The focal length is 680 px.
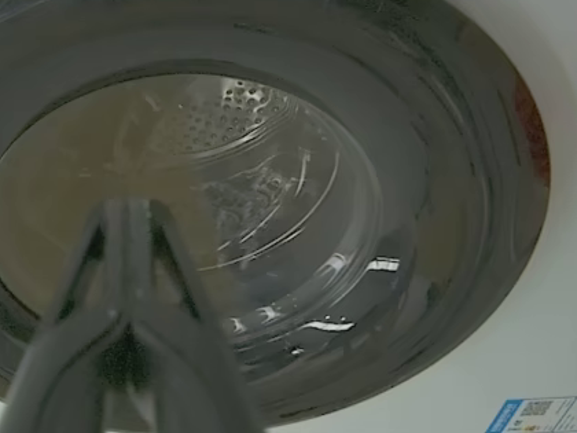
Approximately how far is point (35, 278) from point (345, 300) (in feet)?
0.863

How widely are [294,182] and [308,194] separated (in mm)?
18

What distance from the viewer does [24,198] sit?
504mm

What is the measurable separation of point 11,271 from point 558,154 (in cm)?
42.3

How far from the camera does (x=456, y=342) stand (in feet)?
2.022

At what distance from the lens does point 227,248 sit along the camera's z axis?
24.78 inches

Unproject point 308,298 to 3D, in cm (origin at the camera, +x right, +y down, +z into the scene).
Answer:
(1.5, 7.4, 63.7)

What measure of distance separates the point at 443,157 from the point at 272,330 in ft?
0.824

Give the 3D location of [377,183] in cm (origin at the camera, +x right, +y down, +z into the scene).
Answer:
(6.0, -2.4, 51.9)

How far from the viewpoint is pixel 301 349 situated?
0.629 m

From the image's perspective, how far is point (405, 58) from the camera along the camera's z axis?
40.5 cm

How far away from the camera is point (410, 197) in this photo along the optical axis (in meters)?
0.500

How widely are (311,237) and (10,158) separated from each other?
0.277m

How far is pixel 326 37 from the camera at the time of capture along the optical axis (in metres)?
0.387

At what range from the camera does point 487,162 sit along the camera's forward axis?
1.536 feet

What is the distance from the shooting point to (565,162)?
0.549m

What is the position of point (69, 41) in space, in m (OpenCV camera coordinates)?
(-0.119, -0.097, 0.357)
